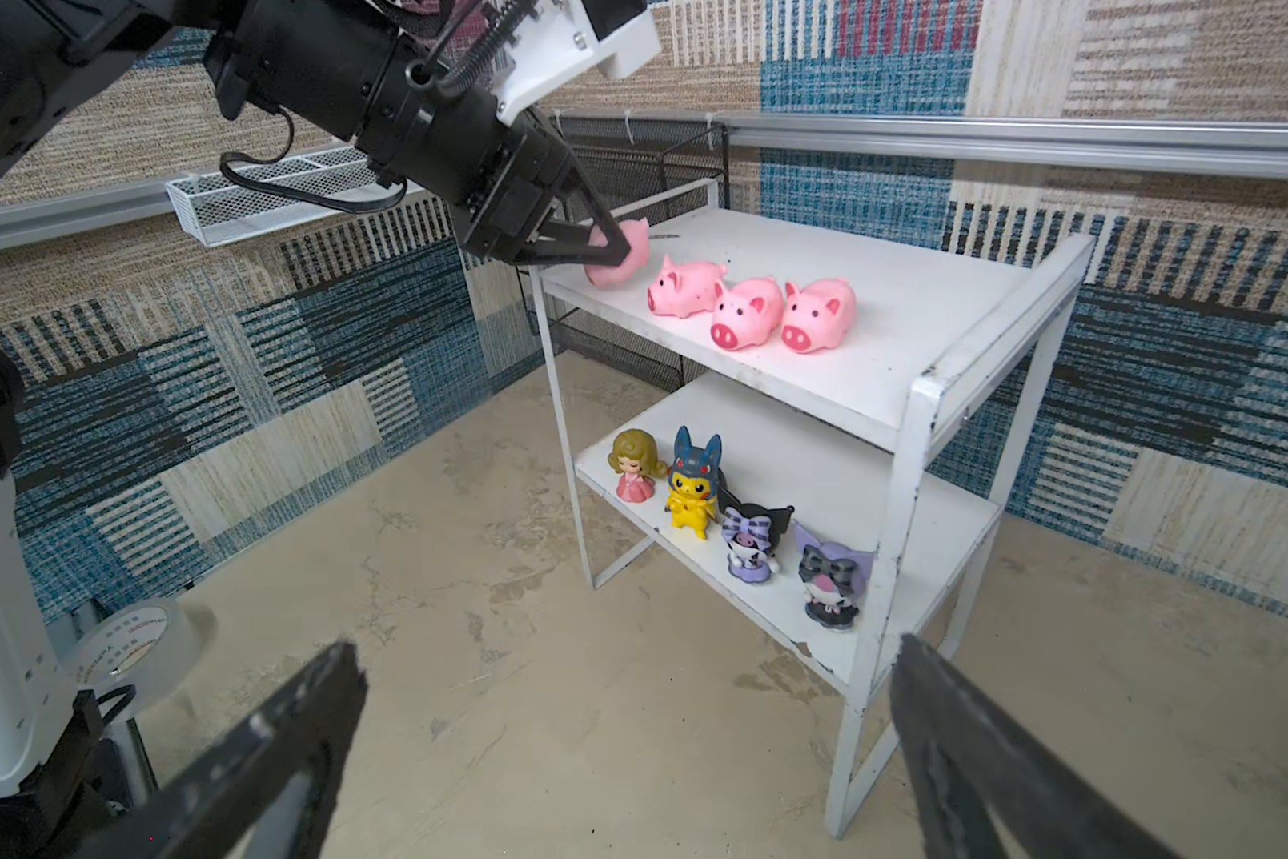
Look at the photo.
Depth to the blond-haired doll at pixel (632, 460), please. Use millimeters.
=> 433 mm
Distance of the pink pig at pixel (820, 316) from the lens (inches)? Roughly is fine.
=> 11 in
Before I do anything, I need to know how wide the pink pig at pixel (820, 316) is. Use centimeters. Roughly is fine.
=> 4 cm
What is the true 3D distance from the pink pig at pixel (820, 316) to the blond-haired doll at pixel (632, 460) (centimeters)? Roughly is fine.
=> 21 cm
